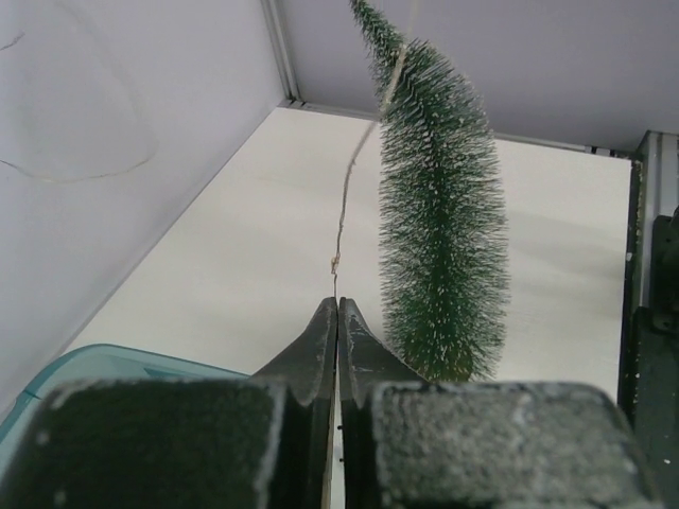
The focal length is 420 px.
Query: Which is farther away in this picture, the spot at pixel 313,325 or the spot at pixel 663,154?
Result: The spot at pixel 663,154
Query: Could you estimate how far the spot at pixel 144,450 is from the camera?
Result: 1.2 in
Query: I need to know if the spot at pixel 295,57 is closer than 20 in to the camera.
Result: No
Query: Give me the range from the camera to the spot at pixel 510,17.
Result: 26.8 in
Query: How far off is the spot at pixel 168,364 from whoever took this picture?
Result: 18.8 in
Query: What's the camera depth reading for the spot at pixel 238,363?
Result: 21.8 in
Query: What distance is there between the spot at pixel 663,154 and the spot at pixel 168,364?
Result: 32.4 in
